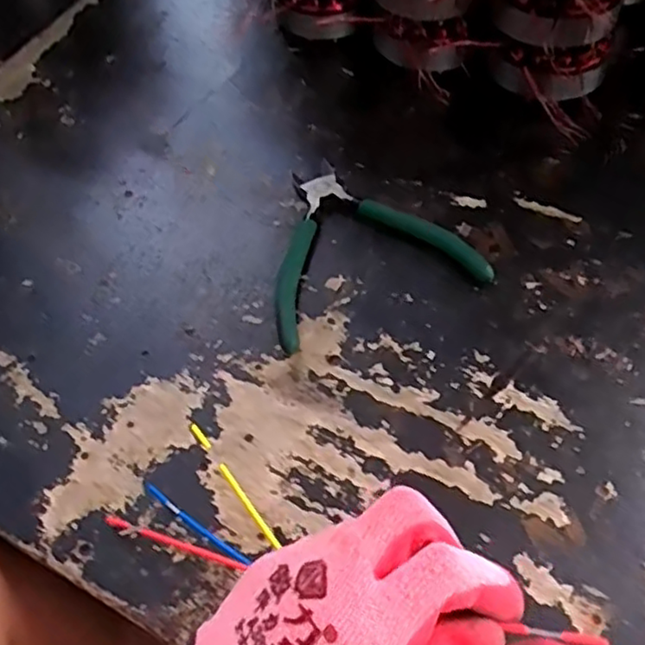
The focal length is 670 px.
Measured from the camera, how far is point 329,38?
1.797 feet

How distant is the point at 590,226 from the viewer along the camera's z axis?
1.399ft

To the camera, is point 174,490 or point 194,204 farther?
point 194,204

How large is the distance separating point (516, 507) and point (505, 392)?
0.064 meters

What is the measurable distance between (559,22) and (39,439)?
41.1 centimetres

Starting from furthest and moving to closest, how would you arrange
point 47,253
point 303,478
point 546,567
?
point 47,253, point 303,478, point 546,567

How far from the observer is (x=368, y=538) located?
0.231 meters

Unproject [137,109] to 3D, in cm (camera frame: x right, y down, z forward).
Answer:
(-14.6, -16.8, 52.4)

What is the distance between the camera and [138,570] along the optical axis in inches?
12.69

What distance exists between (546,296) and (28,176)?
375 millimetres

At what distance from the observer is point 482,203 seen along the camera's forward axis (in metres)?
0.445

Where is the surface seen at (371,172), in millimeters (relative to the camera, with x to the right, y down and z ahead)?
(34, -105, 465)

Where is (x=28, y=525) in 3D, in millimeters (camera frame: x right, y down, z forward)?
(-148, 102, 336)

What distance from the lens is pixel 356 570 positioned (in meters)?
0.224

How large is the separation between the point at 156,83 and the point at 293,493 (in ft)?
1.202

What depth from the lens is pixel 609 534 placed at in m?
0.319

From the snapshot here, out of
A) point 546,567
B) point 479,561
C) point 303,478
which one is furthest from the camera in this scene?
point 303,478

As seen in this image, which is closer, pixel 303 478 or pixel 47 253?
pixel 303 478

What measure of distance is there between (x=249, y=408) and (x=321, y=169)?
0.187m

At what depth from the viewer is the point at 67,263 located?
43.9 cm

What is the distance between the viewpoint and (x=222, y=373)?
1.260 feet

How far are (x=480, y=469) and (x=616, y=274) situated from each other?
157mm

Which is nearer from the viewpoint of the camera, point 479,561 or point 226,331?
point 479,561
